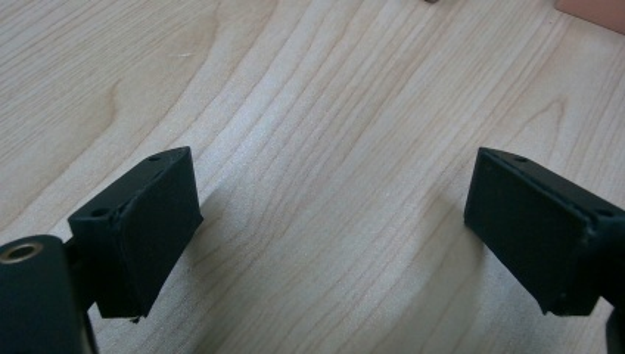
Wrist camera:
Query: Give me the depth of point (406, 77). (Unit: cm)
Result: 12.3 centimeters
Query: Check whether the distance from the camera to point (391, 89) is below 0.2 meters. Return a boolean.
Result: True
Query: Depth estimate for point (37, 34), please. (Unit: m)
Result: 0.128 meters
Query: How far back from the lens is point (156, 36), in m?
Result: 0.129 meters
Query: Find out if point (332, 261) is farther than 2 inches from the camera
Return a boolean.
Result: True
